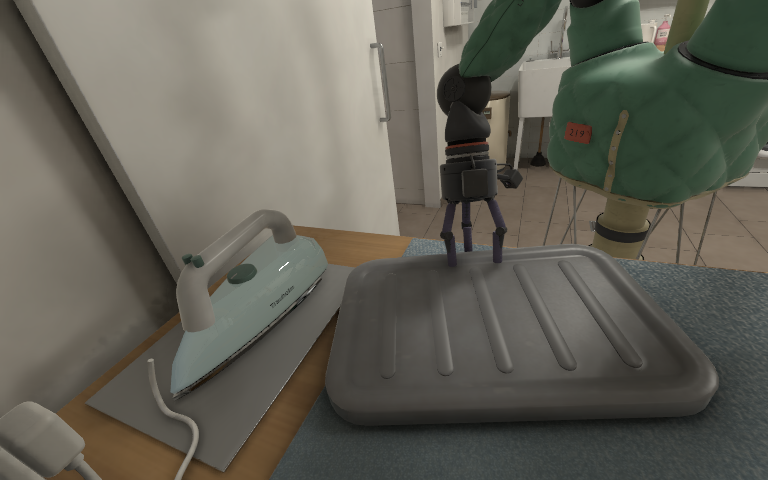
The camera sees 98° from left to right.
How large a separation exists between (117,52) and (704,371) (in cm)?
83.3

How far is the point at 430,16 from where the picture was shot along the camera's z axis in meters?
1.983

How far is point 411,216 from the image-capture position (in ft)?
8.451

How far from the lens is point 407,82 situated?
2.264 meters

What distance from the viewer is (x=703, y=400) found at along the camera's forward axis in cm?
30.6

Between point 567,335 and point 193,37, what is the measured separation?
0.760m

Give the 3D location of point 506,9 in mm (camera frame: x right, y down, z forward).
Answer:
(146, -275, 400)

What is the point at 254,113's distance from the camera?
748 mm

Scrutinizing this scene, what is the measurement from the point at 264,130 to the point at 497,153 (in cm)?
259.5

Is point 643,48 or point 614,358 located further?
point 643,48

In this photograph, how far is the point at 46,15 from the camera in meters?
0.422

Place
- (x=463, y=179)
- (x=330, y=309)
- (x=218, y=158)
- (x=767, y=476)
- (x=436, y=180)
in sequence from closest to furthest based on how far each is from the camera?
(x=767, y=476) → (x=463, y=179) → (x=330, y=309) → (x=218, y=158) → (x=436, y=180)

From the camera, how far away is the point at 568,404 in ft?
1.040

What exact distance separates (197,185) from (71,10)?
28.5 cm

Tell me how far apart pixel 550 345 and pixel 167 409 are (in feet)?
1.459

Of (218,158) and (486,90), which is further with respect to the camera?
(218,158)

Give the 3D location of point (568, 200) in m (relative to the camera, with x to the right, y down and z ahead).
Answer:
(1.363, -0.292, 2.476)

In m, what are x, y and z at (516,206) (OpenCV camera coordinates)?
(0.988, -0.250, 2.499)

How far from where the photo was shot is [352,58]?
1.109m

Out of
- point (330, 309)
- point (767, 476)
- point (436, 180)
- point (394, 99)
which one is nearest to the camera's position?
point (767, 476)

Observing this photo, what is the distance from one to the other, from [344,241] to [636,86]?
64.8 cm

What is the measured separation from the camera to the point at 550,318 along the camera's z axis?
409 millimetres

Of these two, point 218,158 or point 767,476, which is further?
point 218,158
